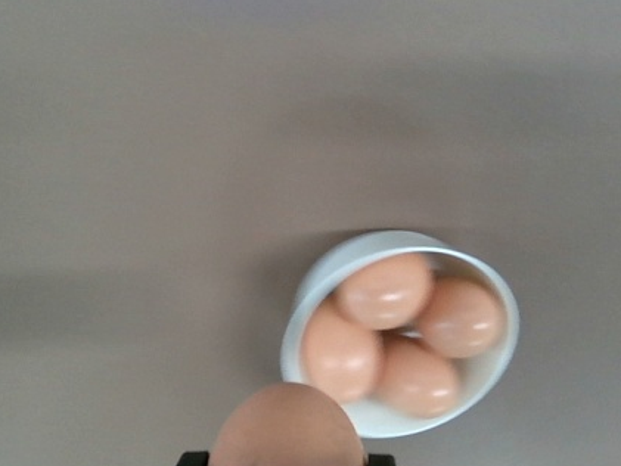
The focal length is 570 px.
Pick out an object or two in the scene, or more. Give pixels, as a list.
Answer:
- round white bowl (403, 332)

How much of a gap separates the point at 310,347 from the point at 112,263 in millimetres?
108

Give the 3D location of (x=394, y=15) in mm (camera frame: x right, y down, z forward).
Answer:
(37, -96, 259)

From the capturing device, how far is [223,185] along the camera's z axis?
11.05 inches

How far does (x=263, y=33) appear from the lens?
0.255 meters

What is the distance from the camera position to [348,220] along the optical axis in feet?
0.979

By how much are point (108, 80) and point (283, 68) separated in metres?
0.076

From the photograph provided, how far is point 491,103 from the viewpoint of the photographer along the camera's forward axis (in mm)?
282

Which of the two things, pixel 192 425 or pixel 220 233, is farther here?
pixel 192 425

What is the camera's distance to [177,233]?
0.288 m

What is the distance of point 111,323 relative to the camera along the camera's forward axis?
30.4 centimetres

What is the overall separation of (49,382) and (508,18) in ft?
0.989

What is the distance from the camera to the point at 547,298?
33.8 centimetres

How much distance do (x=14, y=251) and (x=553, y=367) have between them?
324 millimetres

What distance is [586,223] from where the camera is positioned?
31.9 centimetres

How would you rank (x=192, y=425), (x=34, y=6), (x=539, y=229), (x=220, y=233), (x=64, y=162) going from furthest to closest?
(x=192, y=425), (x=539, y=229), (x=220, y=233), (x=64, y=162), (x=34, y=6)

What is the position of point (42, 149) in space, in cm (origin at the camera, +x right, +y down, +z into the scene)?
(-12.0, -3.7, 26.2)

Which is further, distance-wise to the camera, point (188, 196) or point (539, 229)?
point (539, 229)
